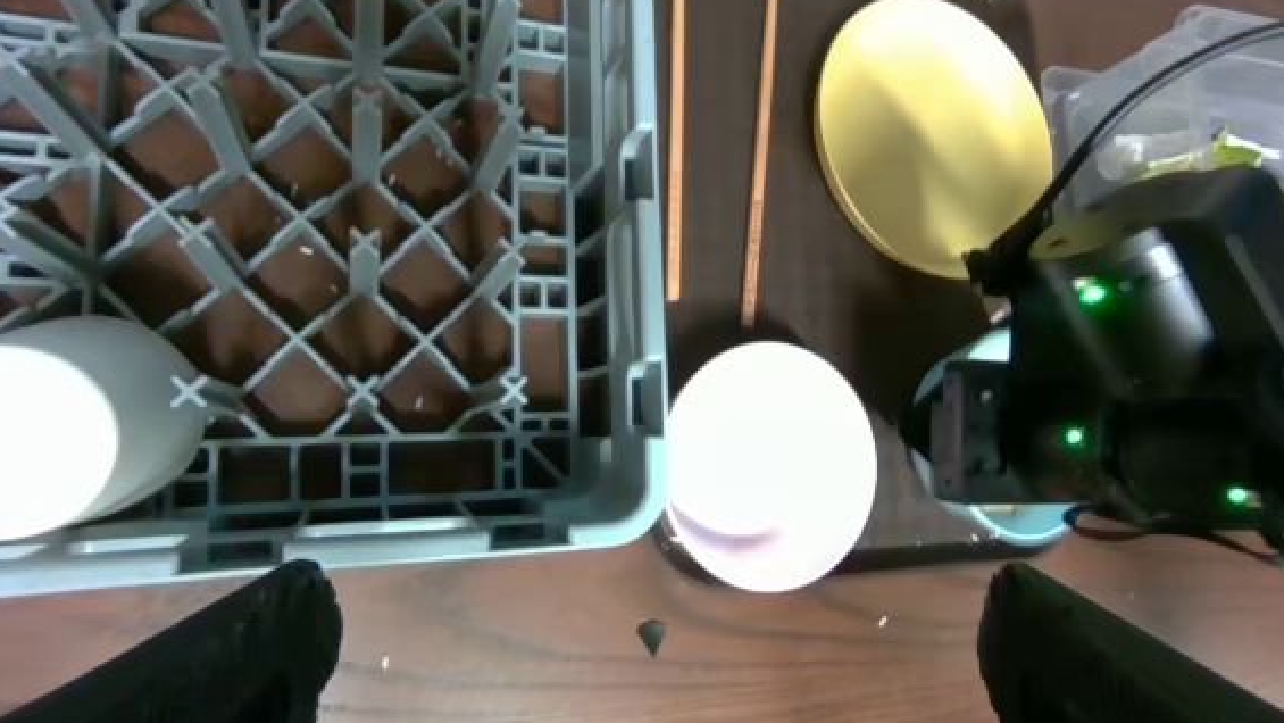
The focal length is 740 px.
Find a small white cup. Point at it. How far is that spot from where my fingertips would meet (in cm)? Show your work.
Where the fingertips would meet: pixel (640, 606), depth ~ 9.5 cm
Small white cup: pixel (55, 435), depth ~ 21.4 cm
Forward = object depth - fingertip depth = 21.4 - 9.5 = 11.9 cm
Right of the fingertips ~ -17.3 cm
Down from the fingertips ~ -0.7 cm
Distance = sqrt(forward**2 + right**2 + down**2) = sqrt(11.9**2 + (-17.3)**2 + (-0.7)**2) = 21.0 cm
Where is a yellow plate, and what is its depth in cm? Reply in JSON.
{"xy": [932, 146], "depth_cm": 47.8}
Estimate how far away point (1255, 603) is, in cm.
54.7
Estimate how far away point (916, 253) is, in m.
0.459
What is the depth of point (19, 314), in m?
0.284
